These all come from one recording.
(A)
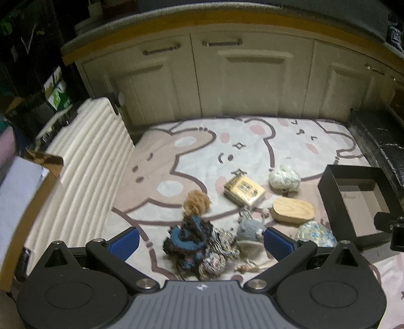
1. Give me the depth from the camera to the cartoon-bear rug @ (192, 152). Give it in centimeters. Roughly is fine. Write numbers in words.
forty-six centimetres
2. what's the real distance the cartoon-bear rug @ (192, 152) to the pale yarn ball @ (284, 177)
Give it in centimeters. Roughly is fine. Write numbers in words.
twenty-three centimetres
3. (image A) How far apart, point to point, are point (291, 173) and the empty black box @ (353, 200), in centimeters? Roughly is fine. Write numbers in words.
sixteen centimetres
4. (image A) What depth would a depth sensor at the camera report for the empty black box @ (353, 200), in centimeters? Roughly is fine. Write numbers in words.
thirty-one centimetres
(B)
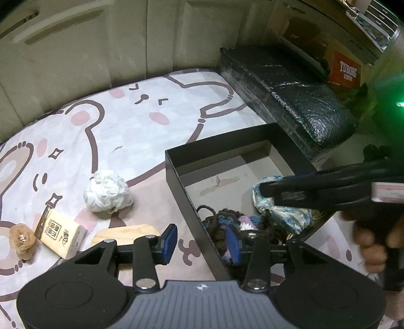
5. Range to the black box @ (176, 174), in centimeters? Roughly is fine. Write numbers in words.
twenty-one centimetres
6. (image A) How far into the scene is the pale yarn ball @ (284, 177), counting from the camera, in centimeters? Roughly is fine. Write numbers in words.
thirty-four centimetres
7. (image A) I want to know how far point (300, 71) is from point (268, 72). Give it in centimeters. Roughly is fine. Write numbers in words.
ten centimetres
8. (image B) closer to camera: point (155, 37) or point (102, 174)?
point (102, 174)
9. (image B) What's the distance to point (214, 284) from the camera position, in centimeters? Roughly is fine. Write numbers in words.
six centimetres
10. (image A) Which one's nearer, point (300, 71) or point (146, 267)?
point (146, 267)
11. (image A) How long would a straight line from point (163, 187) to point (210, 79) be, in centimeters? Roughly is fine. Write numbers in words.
thirty centimetres
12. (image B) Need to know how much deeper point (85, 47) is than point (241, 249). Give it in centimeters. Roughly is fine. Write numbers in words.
fifteen centimetres
